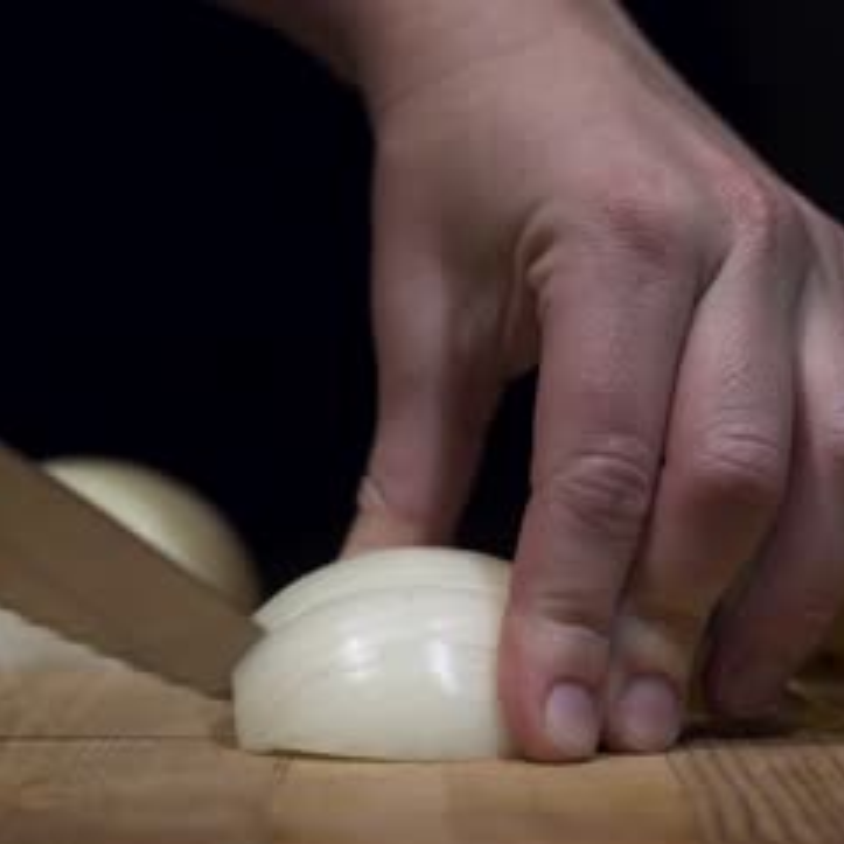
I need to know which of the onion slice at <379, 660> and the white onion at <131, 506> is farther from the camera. The white onion
